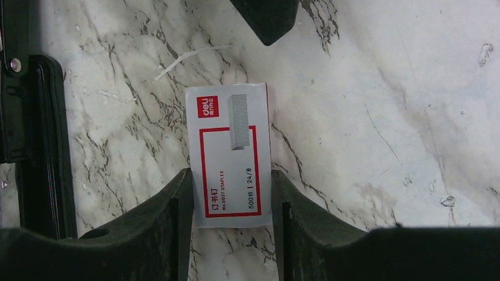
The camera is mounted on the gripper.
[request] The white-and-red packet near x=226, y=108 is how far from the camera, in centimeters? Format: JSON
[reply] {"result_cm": 14.1}
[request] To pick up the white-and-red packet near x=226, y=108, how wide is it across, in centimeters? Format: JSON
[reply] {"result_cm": 3.8}
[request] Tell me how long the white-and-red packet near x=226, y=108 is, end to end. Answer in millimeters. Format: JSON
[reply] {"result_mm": 68}
